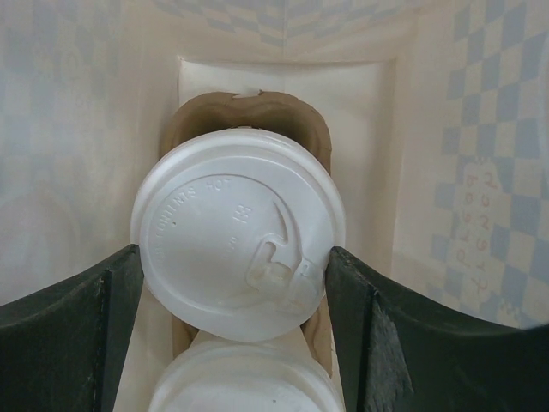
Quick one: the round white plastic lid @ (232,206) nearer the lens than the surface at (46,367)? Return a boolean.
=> False
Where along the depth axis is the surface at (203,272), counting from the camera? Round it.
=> 5 inches.
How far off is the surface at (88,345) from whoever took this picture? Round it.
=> 4 inches.
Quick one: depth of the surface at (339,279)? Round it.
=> 5 inches.
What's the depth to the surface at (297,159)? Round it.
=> 5 inches.
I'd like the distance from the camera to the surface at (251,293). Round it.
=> 6 inches.
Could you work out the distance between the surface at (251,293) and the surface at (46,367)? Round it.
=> 3 inches.
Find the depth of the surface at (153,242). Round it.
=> 5 inches.
